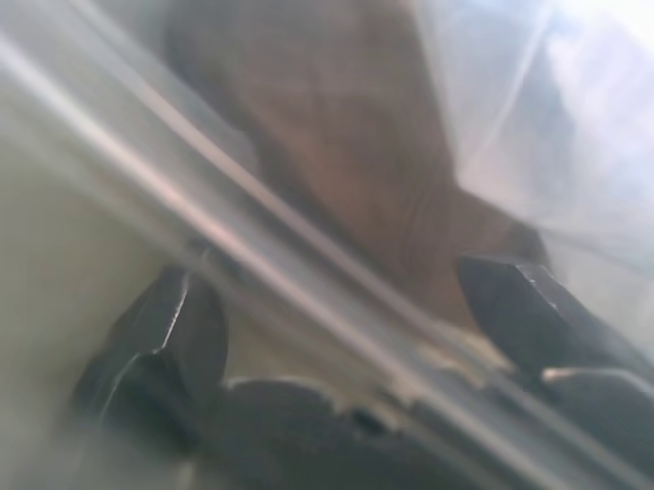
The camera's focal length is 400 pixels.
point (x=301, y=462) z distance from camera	2 in
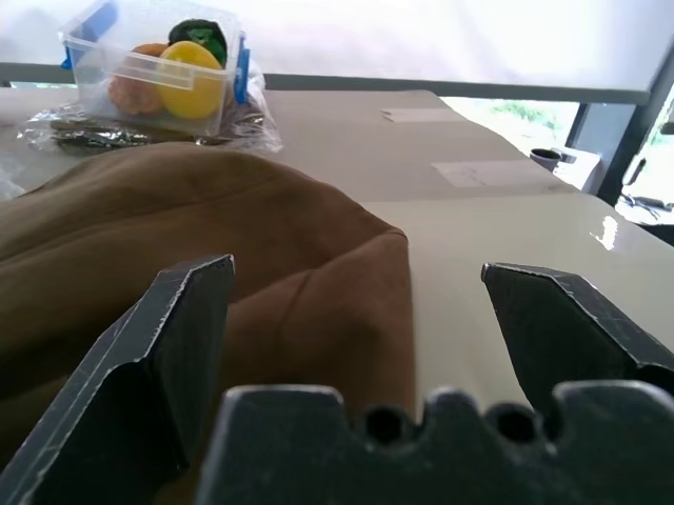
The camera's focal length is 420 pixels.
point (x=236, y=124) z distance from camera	17 in
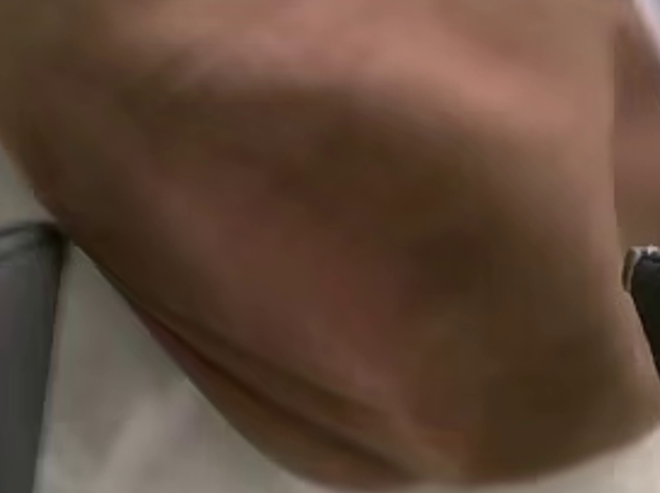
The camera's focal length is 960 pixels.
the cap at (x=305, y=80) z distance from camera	4 in
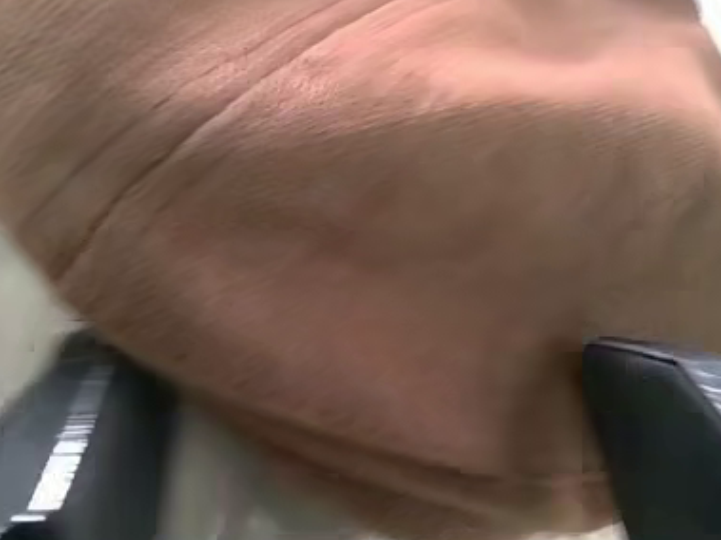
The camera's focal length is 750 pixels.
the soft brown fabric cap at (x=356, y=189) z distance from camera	3 in
